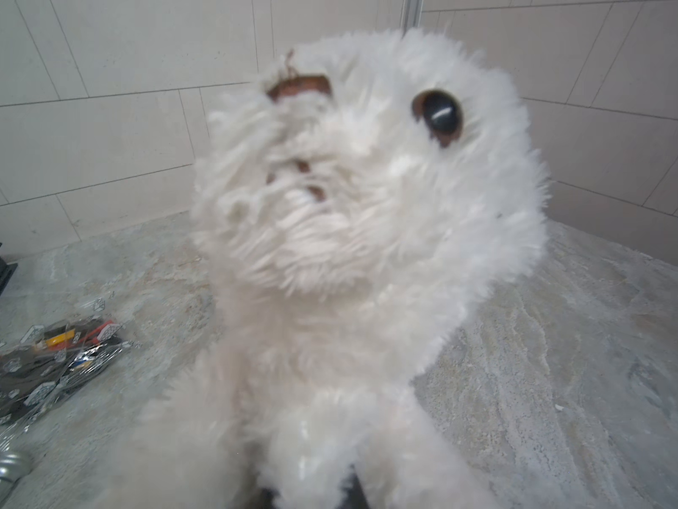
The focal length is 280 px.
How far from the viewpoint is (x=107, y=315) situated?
1.096 feet

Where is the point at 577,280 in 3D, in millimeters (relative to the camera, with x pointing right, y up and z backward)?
(347, -37, -454)

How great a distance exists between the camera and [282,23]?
56.6cm

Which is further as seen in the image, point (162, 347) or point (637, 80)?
point (637, 80)

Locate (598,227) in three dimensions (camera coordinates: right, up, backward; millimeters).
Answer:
(493, 45, -605)

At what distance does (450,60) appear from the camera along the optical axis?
0.274 feet

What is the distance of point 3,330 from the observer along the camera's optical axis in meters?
0.304

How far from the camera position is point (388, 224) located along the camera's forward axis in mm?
63

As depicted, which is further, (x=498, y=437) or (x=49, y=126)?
(x=49, y=126)

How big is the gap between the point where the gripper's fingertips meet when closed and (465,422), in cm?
24.1

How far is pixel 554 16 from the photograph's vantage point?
569mm

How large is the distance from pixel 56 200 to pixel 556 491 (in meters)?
0.729

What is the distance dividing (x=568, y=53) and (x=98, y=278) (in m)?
0.861

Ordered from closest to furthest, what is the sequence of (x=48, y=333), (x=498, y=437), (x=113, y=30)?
(x=498, y=437) → (x=48, y=333) → (x=113, y=30)

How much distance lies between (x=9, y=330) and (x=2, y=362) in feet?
0.299

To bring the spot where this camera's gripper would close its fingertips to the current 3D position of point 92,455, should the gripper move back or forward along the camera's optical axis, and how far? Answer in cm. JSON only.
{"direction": "forward", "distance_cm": 12.6}

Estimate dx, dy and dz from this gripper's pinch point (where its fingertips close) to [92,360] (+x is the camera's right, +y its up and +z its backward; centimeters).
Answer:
(-23.6, -4.3, -16.5)

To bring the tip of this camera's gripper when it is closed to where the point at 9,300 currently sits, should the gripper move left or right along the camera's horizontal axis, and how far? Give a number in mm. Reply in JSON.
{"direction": "left", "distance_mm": 442}

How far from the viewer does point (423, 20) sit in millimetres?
728

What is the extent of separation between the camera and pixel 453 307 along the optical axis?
7.8cm

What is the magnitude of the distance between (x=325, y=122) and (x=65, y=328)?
0.402 m

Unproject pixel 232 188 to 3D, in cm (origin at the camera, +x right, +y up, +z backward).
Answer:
(-2.3, 1.3, -6.0)

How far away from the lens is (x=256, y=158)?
0.060 meters

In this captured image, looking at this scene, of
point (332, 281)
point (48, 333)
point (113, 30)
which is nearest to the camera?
point (332, 281)

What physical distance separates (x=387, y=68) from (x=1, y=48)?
574 millimetres

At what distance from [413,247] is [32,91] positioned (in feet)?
1.949

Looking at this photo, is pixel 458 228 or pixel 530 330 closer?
pixel 458 228
